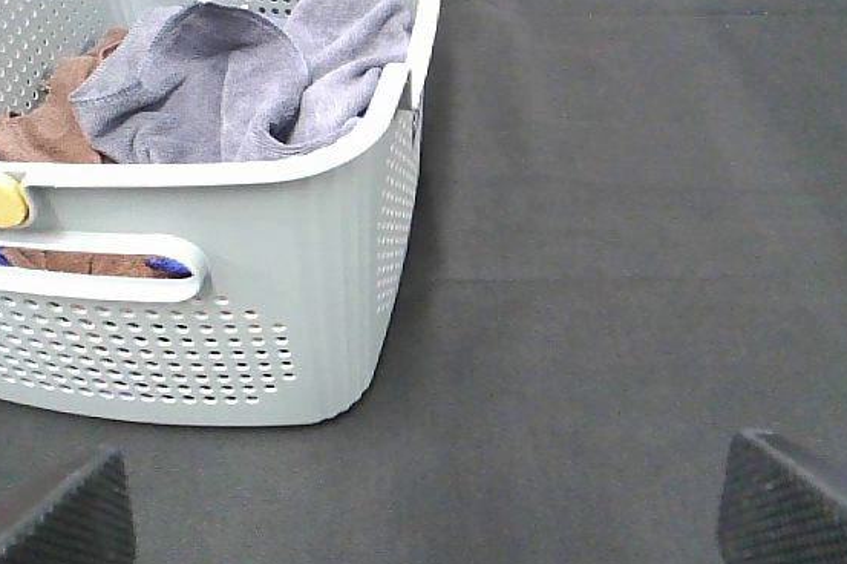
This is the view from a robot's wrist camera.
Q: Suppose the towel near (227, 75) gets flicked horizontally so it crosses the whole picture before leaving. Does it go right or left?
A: right
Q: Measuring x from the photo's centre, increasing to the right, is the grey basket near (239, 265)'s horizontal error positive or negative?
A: negative
